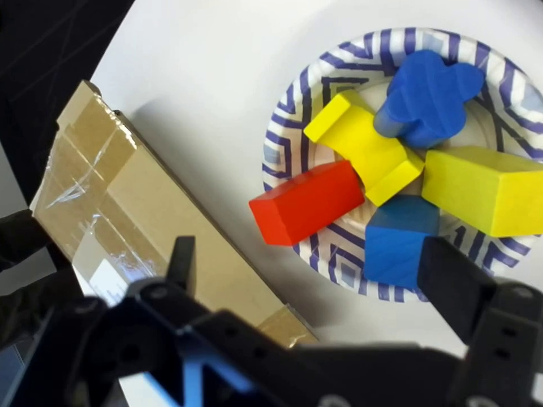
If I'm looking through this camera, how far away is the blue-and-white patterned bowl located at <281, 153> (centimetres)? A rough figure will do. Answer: The camera is separated from the blue-and-white patterned bowl located at <281, 153> by 25 cm.
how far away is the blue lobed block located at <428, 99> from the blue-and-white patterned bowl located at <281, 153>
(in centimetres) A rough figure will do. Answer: The real-world distance between the blue-and-white patterned bowl located at <281, 153> and the blue lobed block located at <428, 99> is approximately 9 cm.
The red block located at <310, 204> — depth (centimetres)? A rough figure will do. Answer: The depth of the red block located at <310, 204> is 23 cm.
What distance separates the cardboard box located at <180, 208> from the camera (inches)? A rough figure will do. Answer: The cardboard box located at <180, 208> is at a depth of 11 in.
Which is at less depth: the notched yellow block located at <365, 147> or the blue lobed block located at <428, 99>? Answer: Of the two, the notched yellow block located at <365, 147> and the blue lobed block located at <428, 99>, the one nearest the camera is the blue lobed block.
